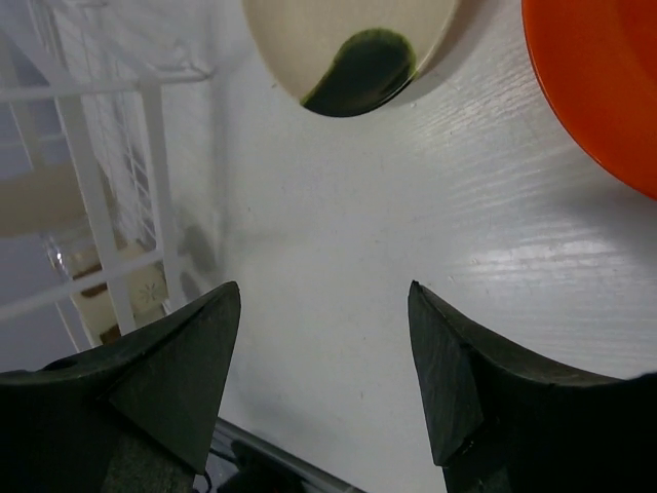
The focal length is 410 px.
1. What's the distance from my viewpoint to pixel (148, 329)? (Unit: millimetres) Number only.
100
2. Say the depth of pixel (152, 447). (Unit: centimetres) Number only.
8.1
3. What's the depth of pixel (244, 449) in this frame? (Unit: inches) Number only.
22.9
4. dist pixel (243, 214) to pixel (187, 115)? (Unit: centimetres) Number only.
11.1
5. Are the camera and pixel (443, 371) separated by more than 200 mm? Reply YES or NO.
NO
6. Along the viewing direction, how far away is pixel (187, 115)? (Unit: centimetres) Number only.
37.6
